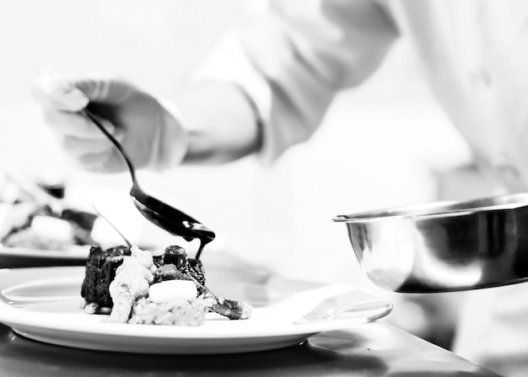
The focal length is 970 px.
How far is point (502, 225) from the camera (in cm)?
54.7
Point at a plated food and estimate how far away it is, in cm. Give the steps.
Position in the image: (152, 288)
Edge pixels: (84, 276), (251, 306)
Size in the image = sqrt((251 - 84)**2 + (306 - 276)**2) = 170 px
Physical size ~ 10.4 cm
Depth = focal length * physical size / size in the image = 970 * 10.4 / 170 = 59.3 cm
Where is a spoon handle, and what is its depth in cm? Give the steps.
Position in the image: (113, 141)
Edge pixels: (87, 109), (137, 183)
Size in the image = sqrt((137 - 87)**2 + (183 - 109)**2) = 89 px
Physical size ~ 6.6 cm
Depth = focal length * physical size / size in the image = 970 * 6.6 / 89 = 71.9 cm
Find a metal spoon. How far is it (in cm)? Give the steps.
Position in the image: (158, 207)
Edge pixels: (83, 110), (201, 252)
Size in the image = sqrt((201 - 83)**2 + (252 - 110)**2) = 185 px
Physical size ~ 13.1 cm
Depth = focal length * physical size / size in the image = 970 * 13.1 / 185 = 68.7 cm
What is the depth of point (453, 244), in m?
0.548
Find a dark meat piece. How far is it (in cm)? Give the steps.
Position in the image: (101, 274)
Edge pixels: (91, 302), (112, 247)
Size in the image = sqrt((112 - 91)**2 + (302 - 247)**2) = 59 px
Physical size ~ 3.8 cm
Depth = focal length * physical size / size in the image = 970 * 3.8 / 59 = 62.5 cm
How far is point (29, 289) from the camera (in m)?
0.668
